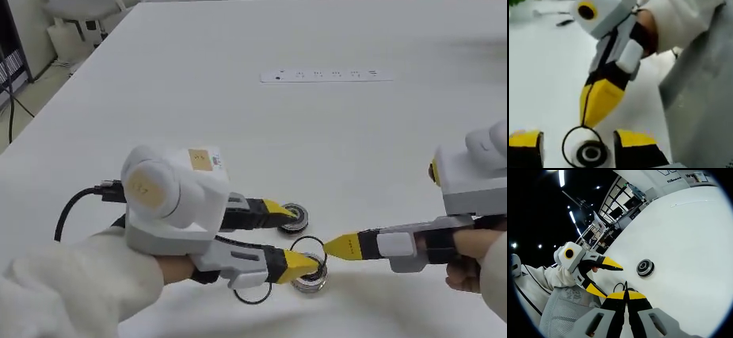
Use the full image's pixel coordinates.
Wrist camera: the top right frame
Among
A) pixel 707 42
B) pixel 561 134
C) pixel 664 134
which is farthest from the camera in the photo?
pixel 707 42

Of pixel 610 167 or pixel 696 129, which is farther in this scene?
pixel 696 129

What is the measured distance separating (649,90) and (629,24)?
15.4 centimetres

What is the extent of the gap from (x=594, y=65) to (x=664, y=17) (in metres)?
0.117

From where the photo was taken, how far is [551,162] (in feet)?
0.493

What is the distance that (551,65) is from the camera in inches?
12.66

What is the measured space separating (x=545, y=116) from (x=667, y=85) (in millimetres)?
228

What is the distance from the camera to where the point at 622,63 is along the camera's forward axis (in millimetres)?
154

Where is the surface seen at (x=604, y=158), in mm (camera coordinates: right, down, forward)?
(-12, 78, 152)

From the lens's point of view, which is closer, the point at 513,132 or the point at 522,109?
the point at 513,132

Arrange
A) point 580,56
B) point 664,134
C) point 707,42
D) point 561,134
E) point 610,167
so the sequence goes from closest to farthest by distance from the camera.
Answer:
point 610,167, point 561,134, point 664,134, point 707,42, point 580,56

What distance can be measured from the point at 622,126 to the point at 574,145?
71 mm

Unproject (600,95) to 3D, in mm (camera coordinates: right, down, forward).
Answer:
(-19, 11, 146)

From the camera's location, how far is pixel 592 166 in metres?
0.142

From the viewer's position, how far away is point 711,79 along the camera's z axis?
221 mm

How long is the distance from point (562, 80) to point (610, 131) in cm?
14.1

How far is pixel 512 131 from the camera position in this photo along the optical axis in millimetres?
166

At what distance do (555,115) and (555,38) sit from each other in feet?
1.112

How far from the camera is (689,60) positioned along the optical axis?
271mm

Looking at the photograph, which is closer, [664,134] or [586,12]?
[586,12]

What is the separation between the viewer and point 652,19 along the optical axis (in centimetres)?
20.1

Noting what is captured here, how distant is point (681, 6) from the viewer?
207mm

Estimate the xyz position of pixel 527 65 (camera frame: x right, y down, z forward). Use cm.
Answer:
(-20.5, -3.6, 30.3)
